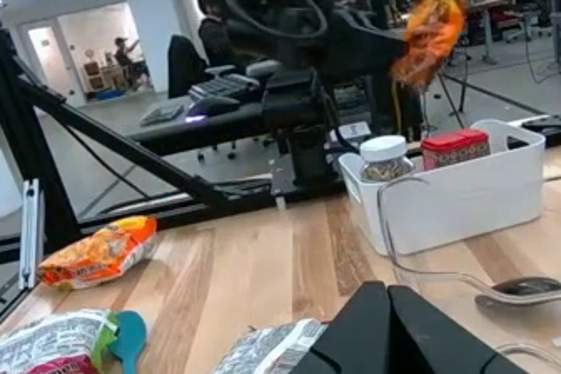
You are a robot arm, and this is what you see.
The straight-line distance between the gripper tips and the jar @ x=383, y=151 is 418 millimeters.
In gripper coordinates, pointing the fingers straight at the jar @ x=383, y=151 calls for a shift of 32 millimeters to the right and 69 millimeters down.
